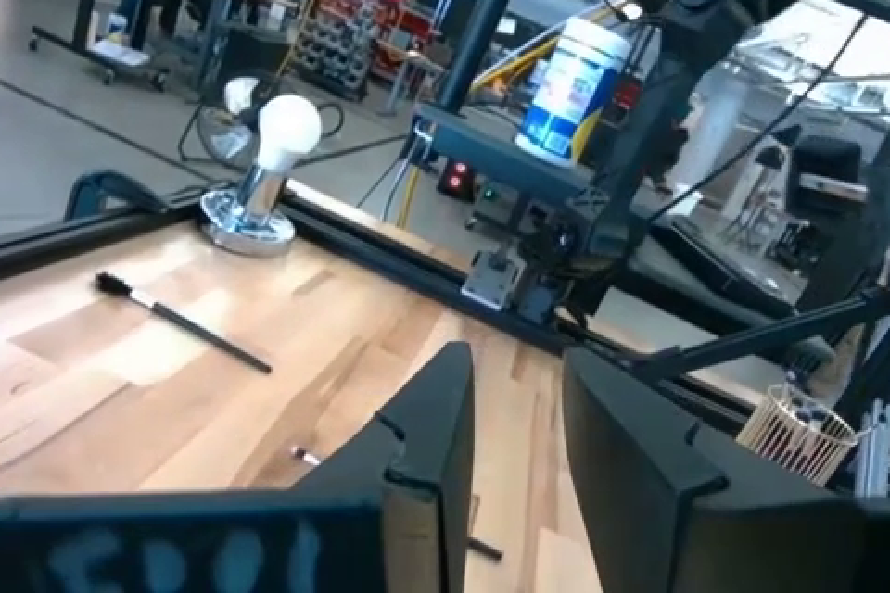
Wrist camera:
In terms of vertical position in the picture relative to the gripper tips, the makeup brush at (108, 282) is further up.
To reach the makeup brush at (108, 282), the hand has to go left.
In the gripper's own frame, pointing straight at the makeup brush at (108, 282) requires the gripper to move down.
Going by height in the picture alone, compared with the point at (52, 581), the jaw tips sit higher.
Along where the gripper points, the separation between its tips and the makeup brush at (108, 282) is 12 in.
